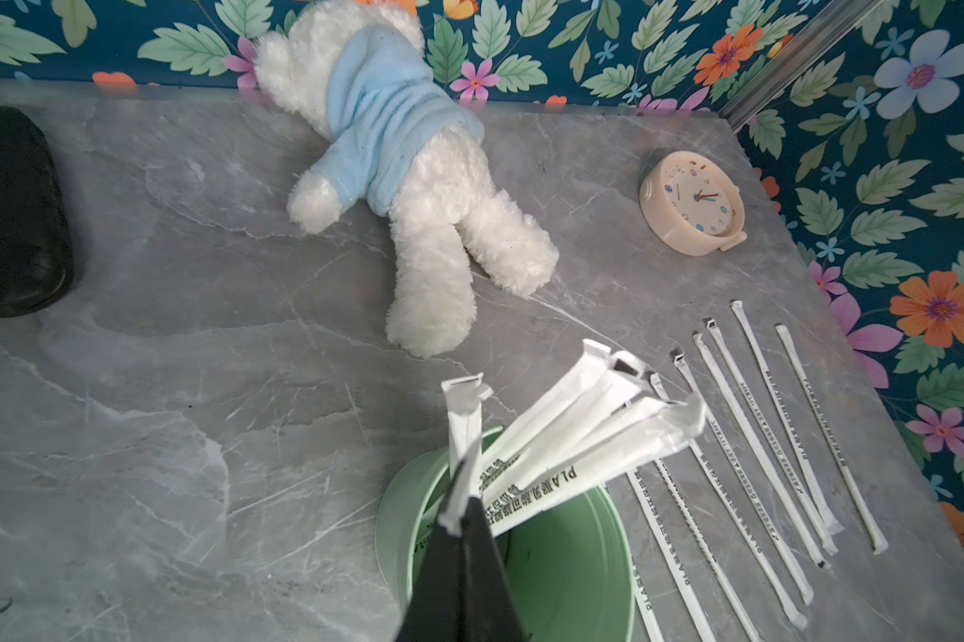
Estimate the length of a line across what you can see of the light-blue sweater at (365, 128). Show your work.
Physical size ≈ 12.2 cm
Endpoints: (315, 169), (432, 74)
Size in the image = √((432 - 315)² + (169 - 74)²) = 151 px
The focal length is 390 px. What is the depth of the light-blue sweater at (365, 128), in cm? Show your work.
Distance from the camera = focal length × physical size / size in the image = 390 × 12.2 / 151 = 31.5 cm
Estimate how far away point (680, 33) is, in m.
0.491
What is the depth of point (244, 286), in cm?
32.6
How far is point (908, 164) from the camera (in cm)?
49.5
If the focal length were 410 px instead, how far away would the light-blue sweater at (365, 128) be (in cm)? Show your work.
Distance from the camera = focal length × physical size / size in the image = 410 × 12.2 / 151 = 33.1 cm
